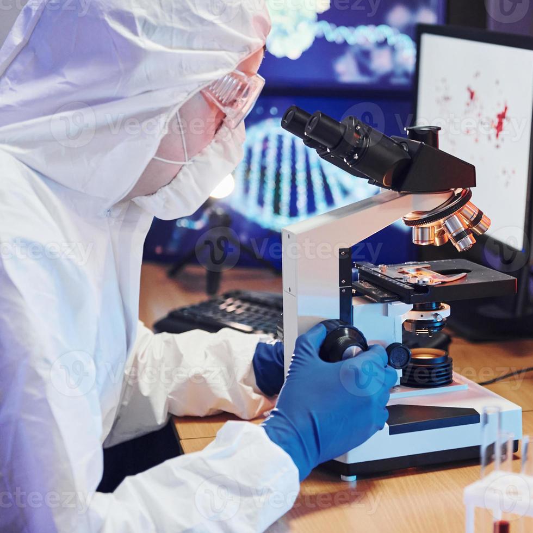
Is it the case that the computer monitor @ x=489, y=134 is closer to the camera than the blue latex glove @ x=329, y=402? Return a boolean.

false

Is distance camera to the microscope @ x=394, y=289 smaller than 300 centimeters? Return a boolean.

true

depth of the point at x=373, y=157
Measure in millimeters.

1234 millimeters

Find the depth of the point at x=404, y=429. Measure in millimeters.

1233 millimeters

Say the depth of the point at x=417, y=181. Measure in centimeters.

125.3 centimeters

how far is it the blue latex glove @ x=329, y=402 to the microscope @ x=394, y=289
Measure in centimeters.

15.5 centimeters

